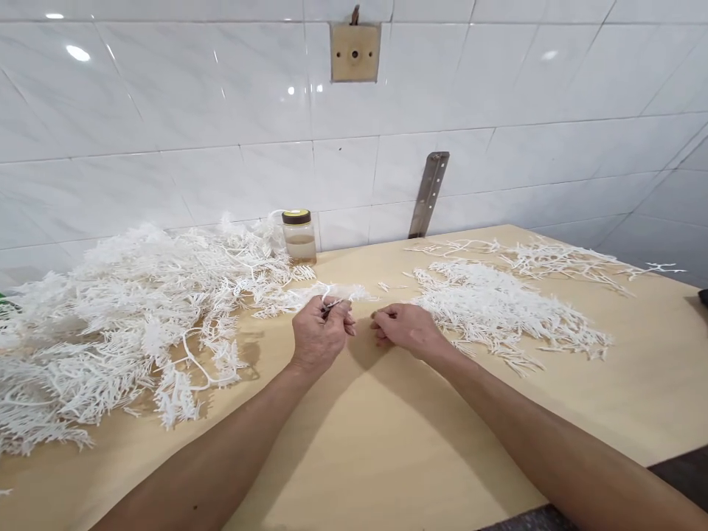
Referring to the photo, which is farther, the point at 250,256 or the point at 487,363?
the point at 250,256

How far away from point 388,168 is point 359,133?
122mm

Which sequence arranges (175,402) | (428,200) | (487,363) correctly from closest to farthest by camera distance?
(175,402) < (487,363) < (428,200)

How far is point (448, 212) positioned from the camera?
2.403 feet

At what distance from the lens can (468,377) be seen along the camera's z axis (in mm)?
287

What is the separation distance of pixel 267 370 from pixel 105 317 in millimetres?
262

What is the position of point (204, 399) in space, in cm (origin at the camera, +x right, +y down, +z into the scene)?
(-20.6, 24.8, 29.2)

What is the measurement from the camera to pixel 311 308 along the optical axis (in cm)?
32.0

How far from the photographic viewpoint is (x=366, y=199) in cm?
62.5

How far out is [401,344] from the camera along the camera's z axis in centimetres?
34.0

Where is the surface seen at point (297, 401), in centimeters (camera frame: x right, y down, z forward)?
(-6.5, 20.6, 25.8)

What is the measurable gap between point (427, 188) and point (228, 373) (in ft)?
2.293

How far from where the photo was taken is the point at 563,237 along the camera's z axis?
1.077m

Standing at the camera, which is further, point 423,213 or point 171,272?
point 423,213

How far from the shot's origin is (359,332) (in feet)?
1.306

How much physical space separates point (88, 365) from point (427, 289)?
58.6 cm

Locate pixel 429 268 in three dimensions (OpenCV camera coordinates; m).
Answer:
(0.176, 0.008, 0.606)

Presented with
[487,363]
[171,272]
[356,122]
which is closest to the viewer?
[171,272]

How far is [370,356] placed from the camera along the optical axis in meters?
0.377

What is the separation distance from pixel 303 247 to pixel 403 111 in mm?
438

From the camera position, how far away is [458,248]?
0.693 metres

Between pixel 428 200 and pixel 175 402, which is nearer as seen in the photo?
pixel 175 402

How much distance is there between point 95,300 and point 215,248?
9.20 inches
